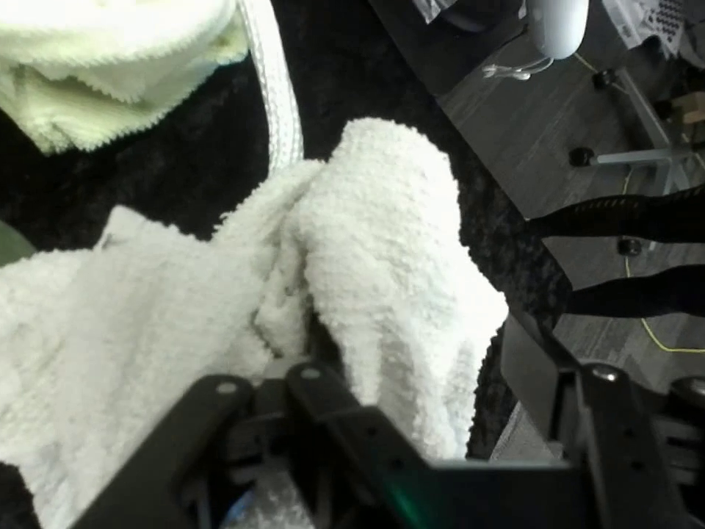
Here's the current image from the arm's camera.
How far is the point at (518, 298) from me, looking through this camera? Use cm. 34.9 centimeters.
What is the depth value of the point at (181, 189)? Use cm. 23.5 centimeters.
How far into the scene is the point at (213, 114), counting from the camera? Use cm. 24.7 centimeters.
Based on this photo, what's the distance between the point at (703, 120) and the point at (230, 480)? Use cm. 273.5 centimeters.
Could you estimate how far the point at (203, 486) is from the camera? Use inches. 3.6 inches.
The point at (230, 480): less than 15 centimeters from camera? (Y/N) Y.
